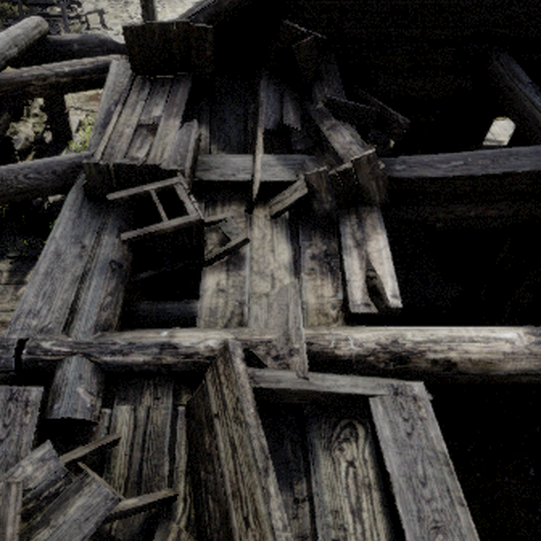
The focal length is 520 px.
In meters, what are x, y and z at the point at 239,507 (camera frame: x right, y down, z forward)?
(-0.16, 1.14, 2.62)

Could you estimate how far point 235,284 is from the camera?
4.20 meters

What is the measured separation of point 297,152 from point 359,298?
2.03 meters

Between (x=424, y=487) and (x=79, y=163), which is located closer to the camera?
(x=424, y=487)

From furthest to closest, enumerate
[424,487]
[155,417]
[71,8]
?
[71,8], [155,417], [424,487]

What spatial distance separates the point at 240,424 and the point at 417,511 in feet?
3.65

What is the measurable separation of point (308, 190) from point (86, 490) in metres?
2.88

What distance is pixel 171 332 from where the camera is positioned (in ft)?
12.0

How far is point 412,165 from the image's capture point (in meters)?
5.11

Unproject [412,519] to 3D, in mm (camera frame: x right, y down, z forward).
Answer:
(760, 1331, 2984)

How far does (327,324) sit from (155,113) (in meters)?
3.00

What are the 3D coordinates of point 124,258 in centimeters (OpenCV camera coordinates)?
(-120, -11, 415)

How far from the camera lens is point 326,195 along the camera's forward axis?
4.52 meters

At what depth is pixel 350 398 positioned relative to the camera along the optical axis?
3.38 meters

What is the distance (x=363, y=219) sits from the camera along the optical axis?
4.57m

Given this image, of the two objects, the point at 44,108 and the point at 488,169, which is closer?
the point at 488,169

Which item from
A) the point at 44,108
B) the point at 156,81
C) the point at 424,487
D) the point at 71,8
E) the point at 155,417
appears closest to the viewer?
the point at 424,487

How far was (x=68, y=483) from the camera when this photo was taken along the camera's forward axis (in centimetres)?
266

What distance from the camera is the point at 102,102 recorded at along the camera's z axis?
5.69 meters

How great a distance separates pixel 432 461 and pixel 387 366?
677 mm

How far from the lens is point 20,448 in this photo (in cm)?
309

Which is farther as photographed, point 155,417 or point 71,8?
point 71,8

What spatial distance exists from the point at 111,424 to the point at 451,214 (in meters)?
3.84
